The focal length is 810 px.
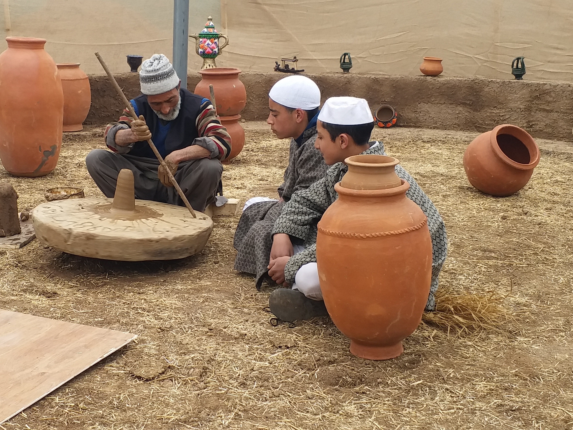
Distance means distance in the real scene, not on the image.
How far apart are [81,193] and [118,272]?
1346 mm

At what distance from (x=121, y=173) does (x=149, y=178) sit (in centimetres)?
54

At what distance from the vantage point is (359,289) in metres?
2.73

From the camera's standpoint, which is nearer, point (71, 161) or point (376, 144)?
point (376, 144)

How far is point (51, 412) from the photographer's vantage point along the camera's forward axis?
2.49 meters

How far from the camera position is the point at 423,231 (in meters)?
2.75

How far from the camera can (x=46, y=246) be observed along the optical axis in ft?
13.9

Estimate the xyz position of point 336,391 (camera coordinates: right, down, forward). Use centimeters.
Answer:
(16, 57, 274)

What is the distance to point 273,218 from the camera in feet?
12.1

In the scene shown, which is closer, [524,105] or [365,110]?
[365,110]

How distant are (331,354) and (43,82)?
11.0 ft

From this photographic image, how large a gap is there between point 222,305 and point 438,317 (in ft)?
2.85

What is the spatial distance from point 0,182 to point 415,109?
4.83m

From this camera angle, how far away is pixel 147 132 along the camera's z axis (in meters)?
4.03

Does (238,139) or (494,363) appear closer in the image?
(494,363)

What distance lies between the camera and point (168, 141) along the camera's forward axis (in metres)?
4.31

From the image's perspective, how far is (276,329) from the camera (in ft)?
10.5

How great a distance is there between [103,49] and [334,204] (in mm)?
6954

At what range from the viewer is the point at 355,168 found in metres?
2.69

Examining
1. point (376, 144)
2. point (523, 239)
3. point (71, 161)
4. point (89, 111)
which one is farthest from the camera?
point (89, 111)

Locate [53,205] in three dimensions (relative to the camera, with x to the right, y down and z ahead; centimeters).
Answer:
(-118, -5, 401)

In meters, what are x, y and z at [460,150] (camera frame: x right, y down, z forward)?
(1.53, -0.58, 7.51)

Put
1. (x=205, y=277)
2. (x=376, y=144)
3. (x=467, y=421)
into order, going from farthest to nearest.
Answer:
(x=205, y=277) → (x=376, y=144) → (x=467, y=421)
